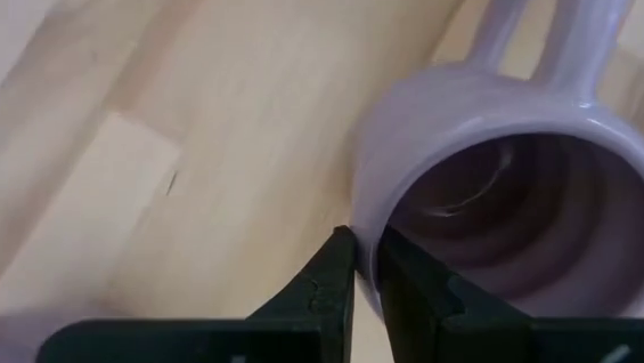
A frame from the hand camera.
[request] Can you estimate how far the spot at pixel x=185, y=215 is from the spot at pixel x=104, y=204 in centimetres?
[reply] around 4.0 cm
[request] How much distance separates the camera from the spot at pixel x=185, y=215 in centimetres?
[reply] around 19.3 cm
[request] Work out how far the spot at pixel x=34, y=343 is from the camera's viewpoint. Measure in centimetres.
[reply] around 18.3 cm
